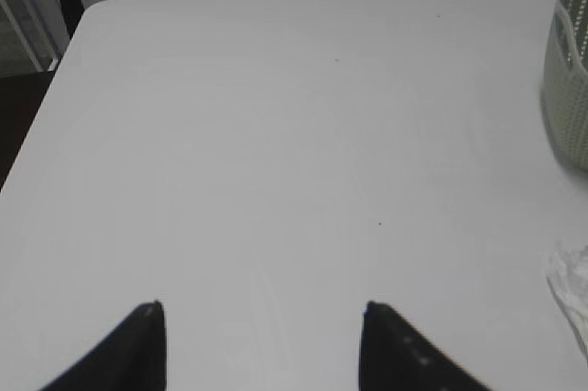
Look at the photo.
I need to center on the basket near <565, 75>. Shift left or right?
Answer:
Right
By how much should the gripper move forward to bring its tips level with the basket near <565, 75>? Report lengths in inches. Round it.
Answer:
12 in
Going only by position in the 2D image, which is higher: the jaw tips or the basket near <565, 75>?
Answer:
The basket near <565, 75>
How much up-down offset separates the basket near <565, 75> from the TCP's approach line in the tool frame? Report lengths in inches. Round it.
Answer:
1 in up
